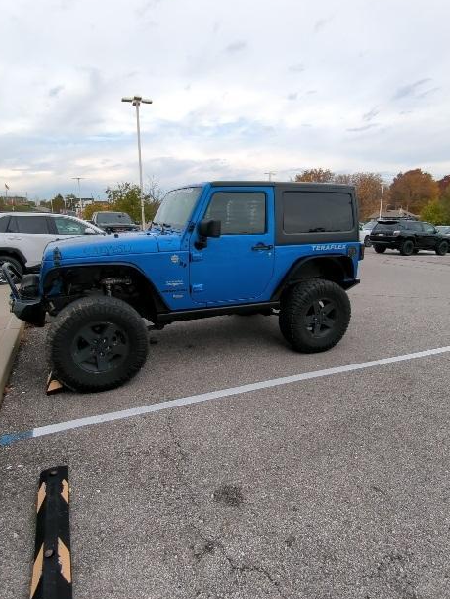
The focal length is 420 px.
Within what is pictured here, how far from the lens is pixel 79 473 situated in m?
2.67

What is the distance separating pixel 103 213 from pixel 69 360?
17412mm

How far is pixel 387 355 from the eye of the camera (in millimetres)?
4877

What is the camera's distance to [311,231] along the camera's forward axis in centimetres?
473

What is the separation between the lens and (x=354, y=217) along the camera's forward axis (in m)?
5.06

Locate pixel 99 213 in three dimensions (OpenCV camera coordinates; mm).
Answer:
(-5982, -4099, 19951)

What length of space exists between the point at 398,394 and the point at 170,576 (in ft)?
8.74

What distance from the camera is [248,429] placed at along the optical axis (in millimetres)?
3199

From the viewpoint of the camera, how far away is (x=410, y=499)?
2.43m

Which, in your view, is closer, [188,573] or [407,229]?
[188,573]

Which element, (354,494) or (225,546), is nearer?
(225,546)

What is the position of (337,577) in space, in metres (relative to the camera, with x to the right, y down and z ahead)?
(0.52, 1.27, 1.93)

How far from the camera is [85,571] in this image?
6.41 ft

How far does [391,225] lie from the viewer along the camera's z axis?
64.5 ft

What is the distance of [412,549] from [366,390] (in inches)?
74.9

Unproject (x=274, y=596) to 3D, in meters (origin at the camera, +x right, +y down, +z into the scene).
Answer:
(0.21, 1.29, 1.83)

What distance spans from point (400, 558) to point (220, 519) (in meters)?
0.91

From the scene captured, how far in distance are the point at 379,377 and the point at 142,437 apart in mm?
2423

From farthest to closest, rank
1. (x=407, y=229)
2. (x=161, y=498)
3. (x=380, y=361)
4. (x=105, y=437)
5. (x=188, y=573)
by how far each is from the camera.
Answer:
(x=407, y=229) → (x=380, y=361) → (x=105, y=437) → (x=161, y=498) → (x=188, y=573)

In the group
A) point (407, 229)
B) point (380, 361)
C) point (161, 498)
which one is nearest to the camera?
point (161, 498)

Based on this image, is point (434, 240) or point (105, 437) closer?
point (105, 437)

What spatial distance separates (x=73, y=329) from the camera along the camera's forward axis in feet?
12.0

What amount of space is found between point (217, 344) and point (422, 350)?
247 cm
